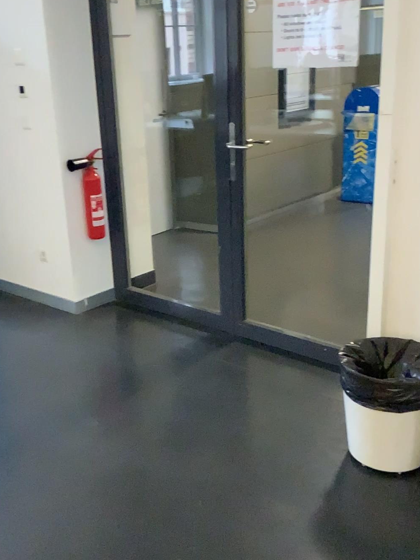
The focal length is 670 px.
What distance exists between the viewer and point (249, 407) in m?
2.92

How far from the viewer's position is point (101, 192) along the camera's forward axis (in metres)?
3.98

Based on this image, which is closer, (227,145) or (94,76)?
(227,145)

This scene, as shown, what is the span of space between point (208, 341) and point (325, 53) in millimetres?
1549

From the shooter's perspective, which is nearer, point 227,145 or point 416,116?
point 416,116

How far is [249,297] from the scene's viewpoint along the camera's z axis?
410 centimetres

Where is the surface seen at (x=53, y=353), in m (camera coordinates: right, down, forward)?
(-0.82, 0.39, 3.50)

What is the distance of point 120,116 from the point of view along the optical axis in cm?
397

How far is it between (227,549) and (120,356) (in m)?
1.50

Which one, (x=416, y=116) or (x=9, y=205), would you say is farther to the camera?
(x=9, y=205)

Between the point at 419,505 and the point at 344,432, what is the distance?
434 mm

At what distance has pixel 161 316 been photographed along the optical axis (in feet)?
12.8

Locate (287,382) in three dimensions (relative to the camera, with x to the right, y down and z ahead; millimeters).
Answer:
(357, 473, 3130)

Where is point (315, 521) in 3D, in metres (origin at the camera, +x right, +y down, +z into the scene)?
(0.34, 0.79, 2.21)

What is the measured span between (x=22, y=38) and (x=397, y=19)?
221 cm

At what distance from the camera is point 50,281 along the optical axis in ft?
13.5

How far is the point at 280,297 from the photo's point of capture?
4112mm

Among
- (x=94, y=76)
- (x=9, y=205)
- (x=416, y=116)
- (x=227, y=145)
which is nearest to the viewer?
(x=416, y=116)

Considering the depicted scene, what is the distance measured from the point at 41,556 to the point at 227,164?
2.05 meters

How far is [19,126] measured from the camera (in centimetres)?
394

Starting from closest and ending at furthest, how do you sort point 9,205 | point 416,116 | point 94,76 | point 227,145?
point 416,116 → point 227,145 → point 94,76 → point 9,205

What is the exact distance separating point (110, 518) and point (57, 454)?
18.1 inches

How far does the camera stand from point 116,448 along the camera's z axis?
2.64 meters
